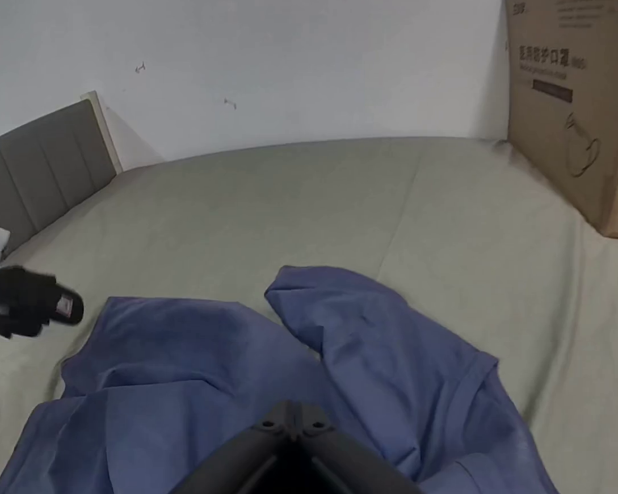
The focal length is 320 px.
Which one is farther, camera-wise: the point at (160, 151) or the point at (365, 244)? the point at (160, 151)
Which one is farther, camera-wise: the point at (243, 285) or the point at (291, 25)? the point at (291, 25)
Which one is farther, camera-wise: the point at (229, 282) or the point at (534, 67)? the point at (534, 67)
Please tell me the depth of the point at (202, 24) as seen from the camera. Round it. 90 cm
